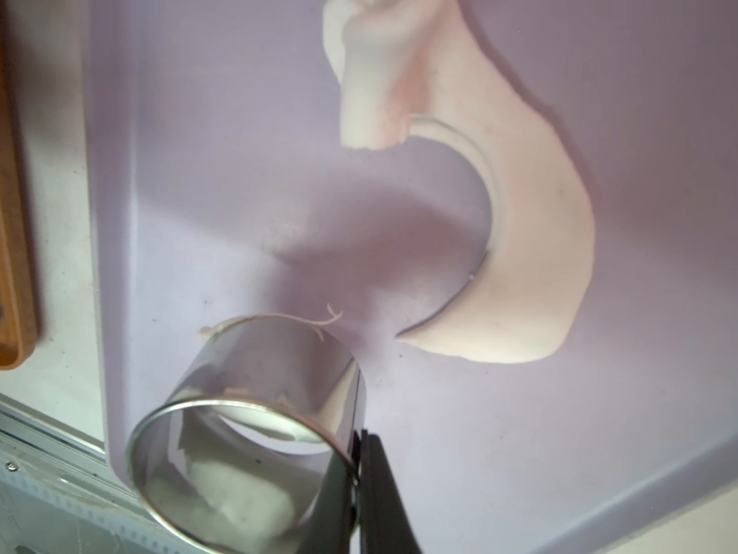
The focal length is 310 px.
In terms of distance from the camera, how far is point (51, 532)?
323mm

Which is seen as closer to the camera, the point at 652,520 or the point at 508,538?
the point at 652,520

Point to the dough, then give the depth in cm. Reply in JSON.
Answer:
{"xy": [541, 229], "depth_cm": 10.7}

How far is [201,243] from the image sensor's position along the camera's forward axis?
134 mm

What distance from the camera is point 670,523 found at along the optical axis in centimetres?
15.9

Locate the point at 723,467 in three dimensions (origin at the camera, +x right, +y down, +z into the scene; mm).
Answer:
(153, 77, 138)

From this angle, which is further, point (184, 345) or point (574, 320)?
point (184, 345)

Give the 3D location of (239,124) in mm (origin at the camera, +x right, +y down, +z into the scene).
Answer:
(-46, -50, 109)

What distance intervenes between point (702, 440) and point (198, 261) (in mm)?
229

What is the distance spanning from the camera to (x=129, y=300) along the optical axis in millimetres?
157

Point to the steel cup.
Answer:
[267, 364]

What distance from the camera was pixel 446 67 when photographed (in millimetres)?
90

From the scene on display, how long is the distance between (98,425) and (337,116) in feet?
0.877

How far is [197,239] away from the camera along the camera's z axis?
133mm

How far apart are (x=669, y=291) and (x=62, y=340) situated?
0.990 feet

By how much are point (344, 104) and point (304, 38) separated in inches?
0.82

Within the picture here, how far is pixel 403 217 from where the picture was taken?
113mm

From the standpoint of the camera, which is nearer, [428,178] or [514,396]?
[428,178]

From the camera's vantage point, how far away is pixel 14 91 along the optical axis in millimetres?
119
